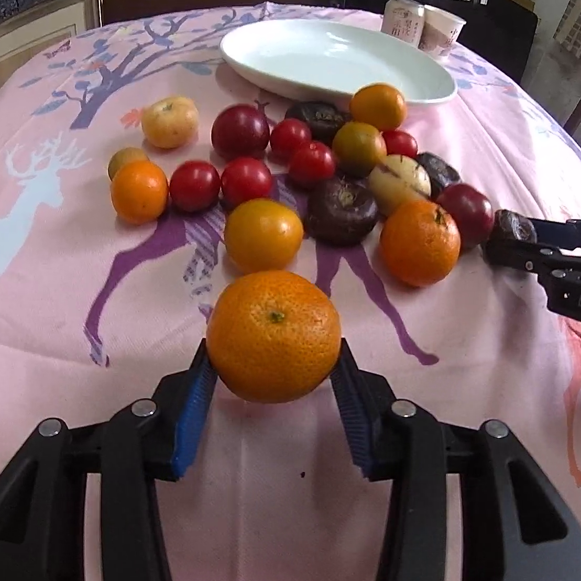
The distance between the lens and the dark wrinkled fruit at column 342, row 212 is 6.6 inches.
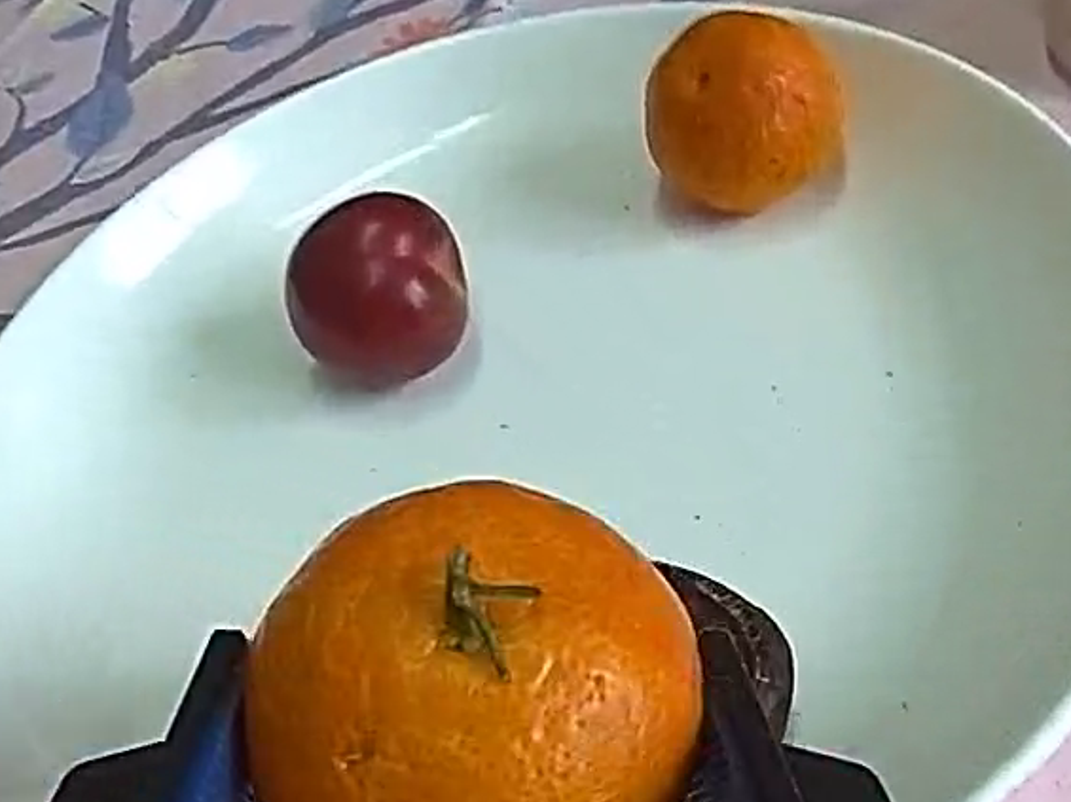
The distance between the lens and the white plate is 8.7 inches.
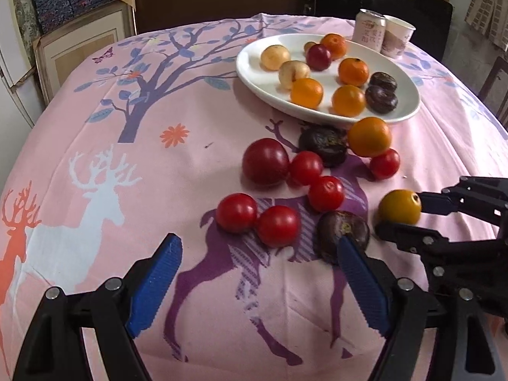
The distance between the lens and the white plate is 11.4 inches.
